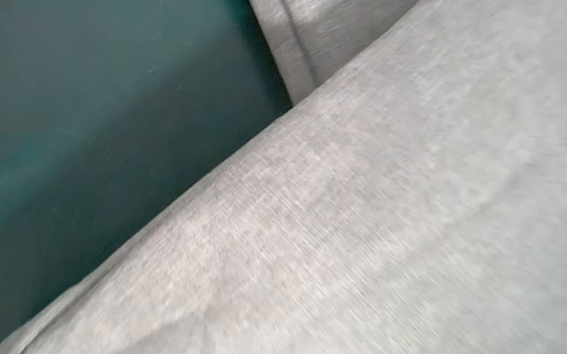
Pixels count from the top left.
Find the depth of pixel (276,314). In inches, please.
6.2in
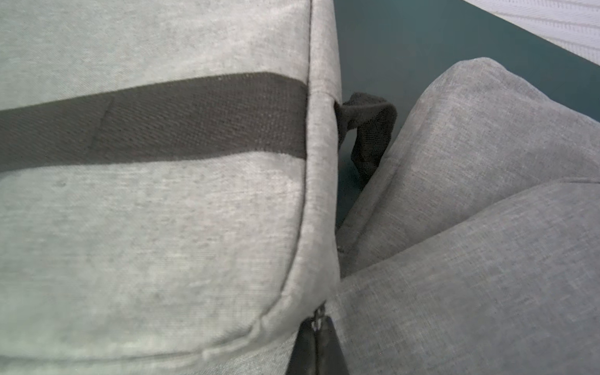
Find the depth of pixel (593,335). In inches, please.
4.2in
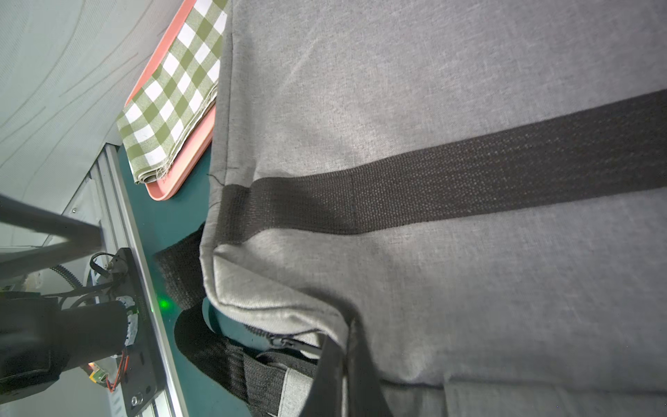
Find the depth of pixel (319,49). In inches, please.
5.8in
